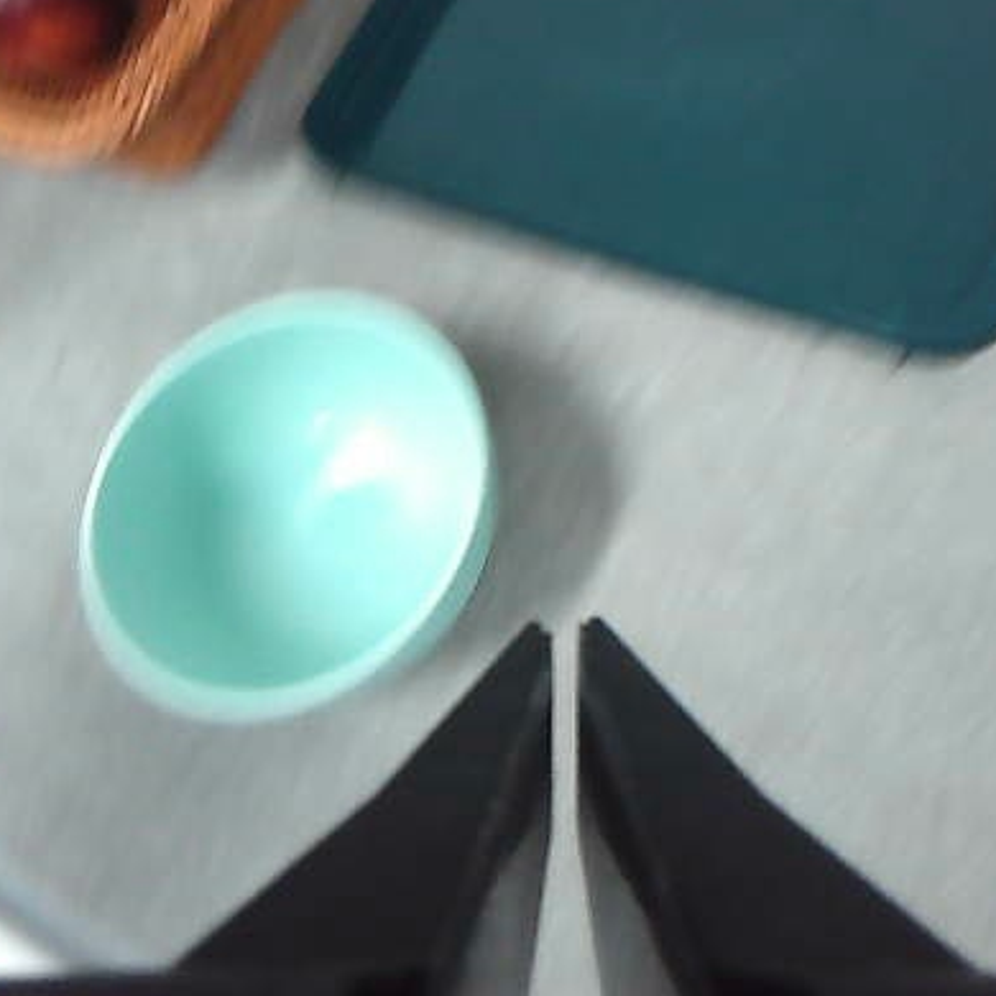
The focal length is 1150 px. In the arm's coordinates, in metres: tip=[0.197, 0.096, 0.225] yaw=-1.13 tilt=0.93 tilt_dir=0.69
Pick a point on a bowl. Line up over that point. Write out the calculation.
Bowl: pixel (287, 501)
Spot straight below the gripper: (806, 885)
Error right in the picture ≈ -0.155 m
Error up in the picture ≈ 0.119 m
Picture right, in the arm's axes = (cos(yaw), sin(yaw)) = (cos(-1.13), sin(-1.13)) = (0.427, -0.904)
Picture up, in the arm's axes = (-sin(yaw), cos(yaw)) = (0.904, 0.427)
Move = error right × picture right + error up × picture up = -0.155 × (0.427, -0.904) + 0.119 × (0.904, 0.427) = (0.041, 0.191) m
Goal = tip + move = (0.197, 0.096) + (0.041, 0.191) = (0.238, 0.287) m
Length of the move = √(0.041² + 0.191²) = 0.195 m
Lined up to begin with (within 0.02 m)? 0.195 ≥ 0.02, so no
